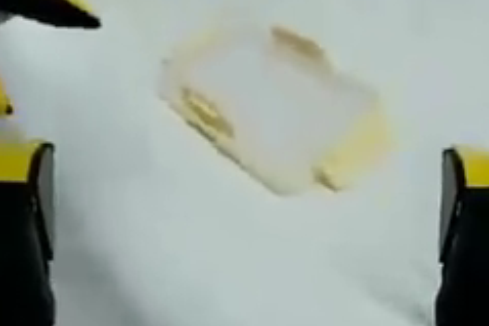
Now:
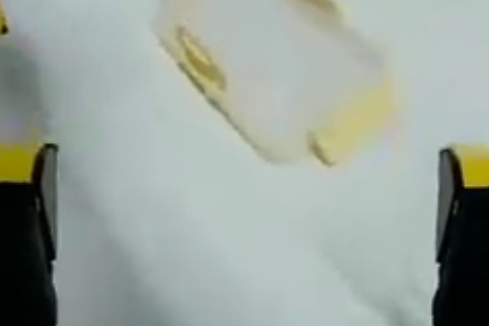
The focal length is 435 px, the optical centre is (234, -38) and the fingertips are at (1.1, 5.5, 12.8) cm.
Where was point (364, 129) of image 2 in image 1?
[365, 156]
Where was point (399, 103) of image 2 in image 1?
[394, 131]
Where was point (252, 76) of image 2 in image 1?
[255, 124]
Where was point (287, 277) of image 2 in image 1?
[309, 293]
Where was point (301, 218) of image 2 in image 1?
[316, 239]
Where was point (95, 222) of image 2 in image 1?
[113, 270]
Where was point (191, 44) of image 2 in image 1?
[198, 101]
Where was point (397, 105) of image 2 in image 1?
[393, 133]
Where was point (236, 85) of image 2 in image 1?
[242, 132]
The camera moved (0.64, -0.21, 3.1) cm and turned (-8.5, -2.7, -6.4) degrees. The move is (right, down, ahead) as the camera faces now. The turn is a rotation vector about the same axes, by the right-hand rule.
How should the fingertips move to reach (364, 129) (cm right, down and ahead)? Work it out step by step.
Match in image 1: (365, 156)
Lens distortion: too large to triangulate
Depth ≈ 24.3 cm
Right of the camera ≈ 8.0 cm
Down from the camera ≈ 10.2 cm
From the fingertips = (right, down, depth) - fingertips = (8.0, 10.2, 24.3) - (1.1, 5.5, 12.8) = (6.9, 4.7, 11.5) cm
Between the fingers? no
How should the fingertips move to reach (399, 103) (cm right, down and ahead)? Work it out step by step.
Match in image 1: (394, 131)
Lens distortion: too large to triangulate
Depth ≈ 25.4 cm
Right of the camera ≈ 10.6 cm
Down from the camera ≈ 9.0 cm
From the fingertips = (right, down, depth) - fingertips = (10.6, 9.0, 25.4) - (1.1, 5.5, 12.8) = (9.5, 3.5, 12.6) cm
Between the fingers? no
